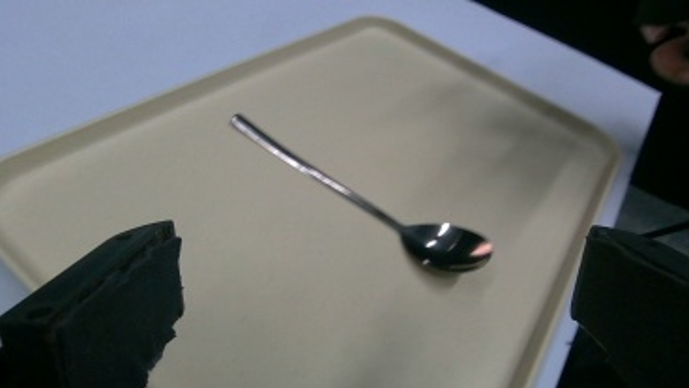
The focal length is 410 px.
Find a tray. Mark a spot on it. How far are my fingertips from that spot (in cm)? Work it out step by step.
Where the fingertips would meet: at (373, 252), depth ≈ 11.4 cm
Tray: at (339, 351), depth ≈ 18.5 cm
Forward = object depth − fingertip depth = 18.5 − 11.4 = 7.1 cm
Right of the fingertips ≈ -0.9 cm
Down from the fingertips ≈ 5.0 cm
Total distance = √(forward² + right² + down²) = √(7.1² + (-0.9)² + 5.0²) = 8.7 cm
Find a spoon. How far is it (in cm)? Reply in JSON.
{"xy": [448, 248], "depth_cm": 22.5}
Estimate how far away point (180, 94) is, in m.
0.270
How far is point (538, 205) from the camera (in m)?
0.283
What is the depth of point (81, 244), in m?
0.193
